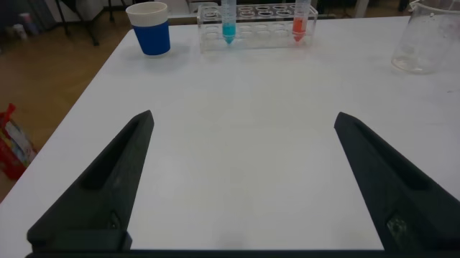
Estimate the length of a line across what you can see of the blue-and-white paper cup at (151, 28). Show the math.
Physical span ~ 6.2 cm
Opposite edges: (134, 30), (167, 28)
Span in the image = sqrt((167 - 134)**2 + (30 - 28)**2) = 33 px
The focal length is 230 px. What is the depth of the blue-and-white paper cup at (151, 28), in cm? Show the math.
Depth = focal length * physical span / span in the image = 230 * 6.2 / 33 = 43.2 cm
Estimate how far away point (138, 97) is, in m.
0.386
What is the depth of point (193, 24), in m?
1.996
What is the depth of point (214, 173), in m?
0.272
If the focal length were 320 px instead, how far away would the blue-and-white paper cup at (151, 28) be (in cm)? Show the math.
Depth = focal length * physical span / span in the image = 320 * 6.2 / 33 = 60.1 cm
